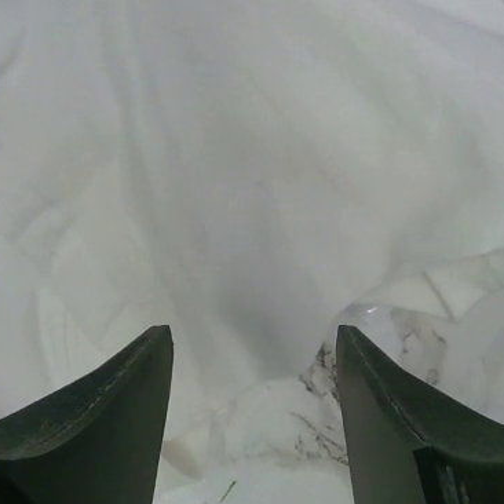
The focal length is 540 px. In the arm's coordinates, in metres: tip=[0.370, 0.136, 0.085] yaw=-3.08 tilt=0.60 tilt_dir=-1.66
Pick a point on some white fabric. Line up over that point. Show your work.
White fabric: at (230, 134)
Where the gripper would land: (242, 272)
Offset right in the picture ≈ -0.003 m
Offset up in the picture ≈ 0.053 m
Picture right, in the arm's axes = (cos(yaw), sin(yaw)) = (cos(-3.08), sin(-3.08)) = (-0.998, -0.062)
Picture up, in the arm's axes = (-sin(yaw), cos(yaw)) = (0.062, -0.998)
Move = offset right · picture right + offset up · picture up = -0.003 · (-0.998, -0.062) + 0.053 · (0.062, -0.998) = (0.006, -0.053) m
New position = tip + move = (0.370, 0.136) + (0.006, -0.053) = (0.376, 0.083) m
Distance to move = √(0.006² + (-0.053)²) = 0.053 m
Lined up before moving (within 0.02 m)? 0.053 ≥ 0.02, so no
